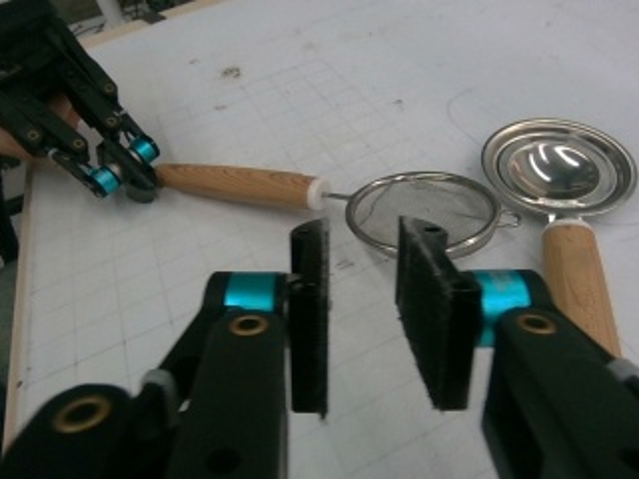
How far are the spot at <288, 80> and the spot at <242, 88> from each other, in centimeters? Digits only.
3.8
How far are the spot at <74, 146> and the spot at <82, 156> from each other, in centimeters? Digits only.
0.7
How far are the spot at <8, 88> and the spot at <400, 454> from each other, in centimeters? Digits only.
26.8
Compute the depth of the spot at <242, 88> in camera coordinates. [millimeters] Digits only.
352
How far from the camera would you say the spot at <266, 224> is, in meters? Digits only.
0.242
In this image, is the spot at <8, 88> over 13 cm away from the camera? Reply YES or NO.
YES.
